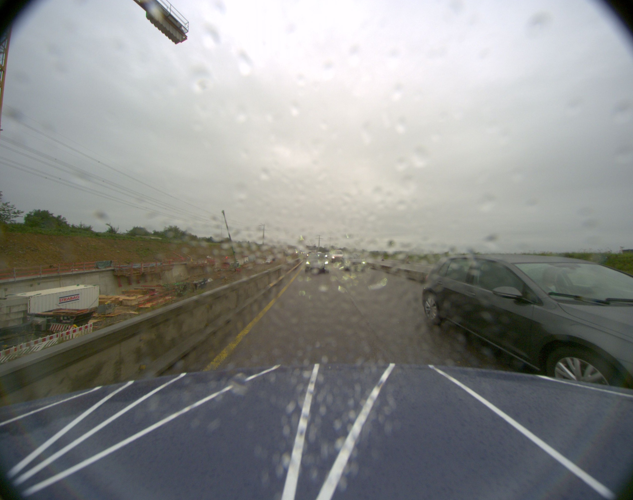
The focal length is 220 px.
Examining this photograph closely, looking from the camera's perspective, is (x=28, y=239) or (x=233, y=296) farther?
(x=28, y=239)

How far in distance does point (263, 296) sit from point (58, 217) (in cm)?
8319

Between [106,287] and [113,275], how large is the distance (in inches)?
89.4

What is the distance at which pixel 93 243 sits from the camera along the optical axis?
42083mm

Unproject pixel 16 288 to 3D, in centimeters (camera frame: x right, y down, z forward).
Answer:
(-3309, 428, 2468)

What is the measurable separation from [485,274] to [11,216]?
70328 mm

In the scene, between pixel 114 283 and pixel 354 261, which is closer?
pixel 354 261

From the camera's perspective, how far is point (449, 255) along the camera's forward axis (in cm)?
3623

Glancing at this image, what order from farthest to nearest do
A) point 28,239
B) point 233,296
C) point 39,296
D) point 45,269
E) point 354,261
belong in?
point 28,239 → point 45,269 → point 39,296 → point 354,261 → point 233,296

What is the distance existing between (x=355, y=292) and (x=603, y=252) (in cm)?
2591

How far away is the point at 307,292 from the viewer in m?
9.18

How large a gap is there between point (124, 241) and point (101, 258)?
12744 millimetres

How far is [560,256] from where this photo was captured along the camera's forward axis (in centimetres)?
2021

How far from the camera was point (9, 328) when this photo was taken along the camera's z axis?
15162mm

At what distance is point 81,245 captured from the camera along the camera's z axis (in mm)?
39414

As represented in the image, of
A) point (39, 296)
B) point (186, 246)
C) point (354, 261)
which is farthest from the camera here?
point (186, 246)

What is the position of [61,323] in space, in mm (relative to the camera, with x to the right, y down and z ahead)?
(-21786, 6301, 19108)

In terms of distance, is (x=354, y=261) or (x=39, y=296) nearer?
(x=354, y=261)

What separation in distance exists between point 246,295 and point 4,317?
68.7 feet

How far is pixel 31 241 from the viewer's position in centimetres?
3306

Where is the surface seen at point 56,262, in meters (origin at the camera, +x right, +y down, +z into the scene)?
(-37.20, 1.75, 32.05)

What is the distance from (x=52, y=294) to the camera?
2161 centimetres

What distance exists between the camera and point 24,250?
101ft
